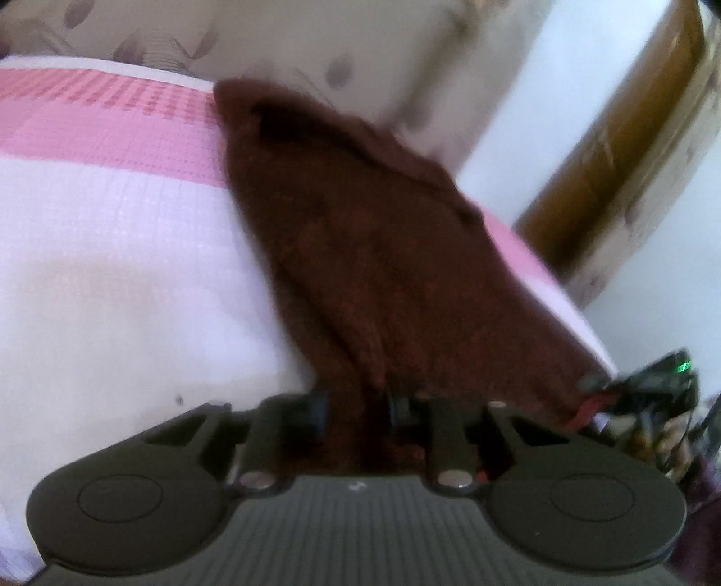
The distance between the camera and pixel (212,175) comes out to 256 millimeters.
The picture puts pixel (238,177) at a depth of 253 millimeters.
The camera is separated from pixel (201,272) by 184 millimeters.
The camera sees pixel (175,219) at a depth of 199 millimeters.
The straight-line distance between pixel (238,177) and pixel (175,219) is 75 millimeters.
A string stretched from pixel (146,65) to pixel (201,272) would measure 487 millimeters.
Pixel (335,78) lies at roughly 533 millimeters from the camera.
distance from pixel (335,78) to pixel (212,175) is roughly 420 millimeters
